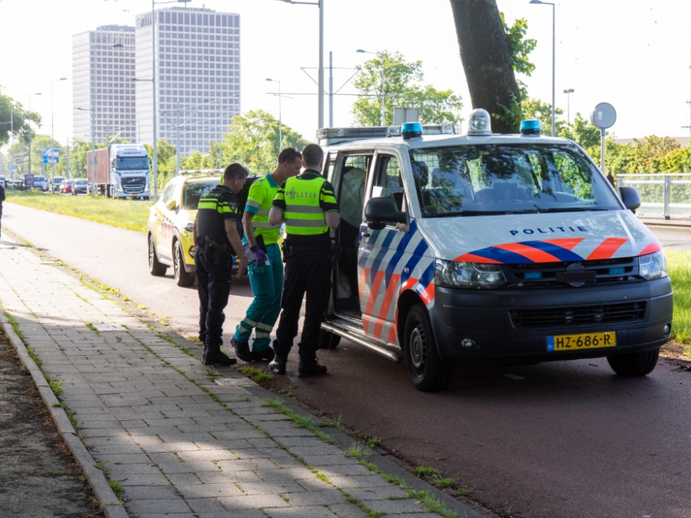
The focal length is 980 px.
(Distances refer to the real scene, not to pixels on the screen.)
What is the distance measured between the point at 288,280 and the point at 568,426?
107 inches

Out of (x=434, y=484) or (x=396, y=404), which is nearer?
(x=434, y=484)

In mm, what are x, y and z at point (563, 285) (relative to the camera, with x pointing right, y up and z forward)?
(1479, -179, 6644)

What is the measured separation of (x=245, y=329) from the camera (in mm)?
8608

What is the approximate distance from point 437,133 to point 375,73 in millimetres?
62214

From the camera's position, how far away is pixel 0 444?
18.8ft

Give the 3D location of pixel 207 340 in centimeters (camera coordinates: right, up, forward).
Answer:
(-116, -69, 823)

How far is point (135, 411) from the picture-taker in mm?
6525

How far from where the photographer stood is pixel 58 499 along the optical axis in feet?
15.5

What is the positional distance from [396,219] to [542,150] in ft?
4.80

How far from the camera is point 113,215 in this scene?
3883 centimetres

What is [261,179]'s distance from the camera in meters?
8.48

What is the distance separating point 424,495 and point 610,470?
1162mm

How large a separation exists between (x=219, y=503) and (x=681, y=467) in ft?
8.17

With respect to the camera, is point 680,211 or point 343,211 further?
point 680,211

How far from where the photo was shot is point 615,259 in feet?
22.2

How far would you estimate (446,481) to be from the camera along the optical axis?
5.11 m

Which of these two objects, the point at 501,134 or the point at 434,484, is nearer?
the point at 434,484

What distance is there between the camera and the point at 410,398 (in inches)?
280

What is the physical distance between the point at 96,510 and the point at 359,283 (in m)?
3.86

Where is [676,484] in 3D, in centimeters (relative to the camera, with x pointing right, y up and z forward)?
(168, -114, 498)

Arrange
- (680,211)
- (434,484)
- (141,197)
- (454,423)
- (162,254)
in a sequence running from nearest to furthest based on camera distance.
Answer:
(434,484), (454,423), (162,254), (680,211), (141,197)

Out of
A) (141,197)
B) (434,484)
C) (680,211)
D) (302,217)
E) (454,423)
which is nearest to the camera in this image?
(434,484)
